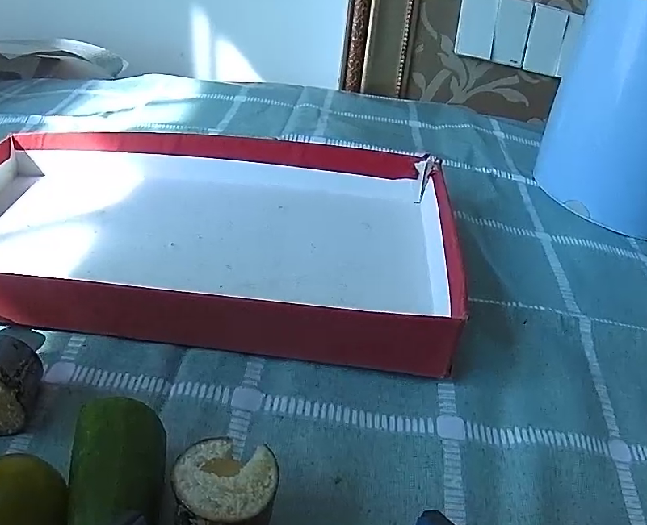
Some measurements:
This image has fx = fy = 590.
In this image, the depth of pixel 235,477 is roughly 18.3 cm.
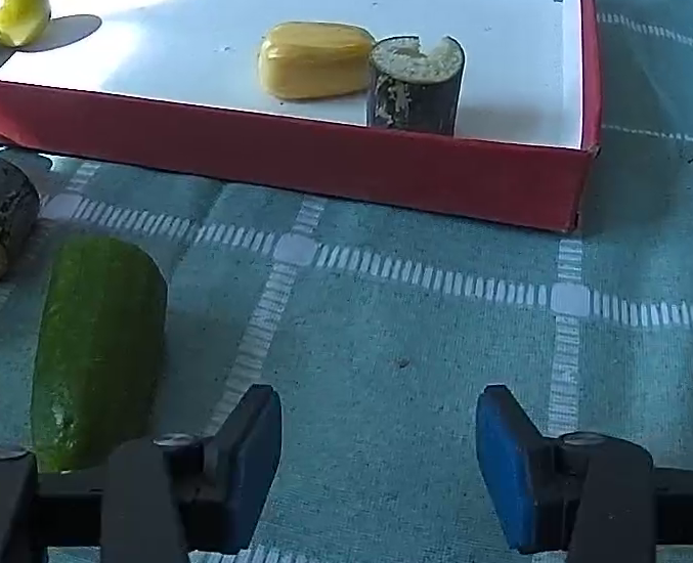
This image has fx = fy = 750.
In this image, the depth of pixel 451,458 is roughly 19.9 cm.
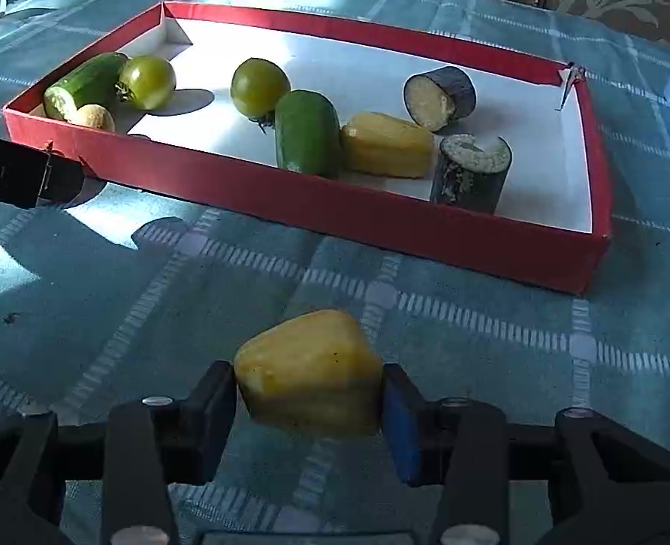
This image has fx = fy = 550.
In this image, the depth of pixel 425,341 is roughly 22.1 cm.
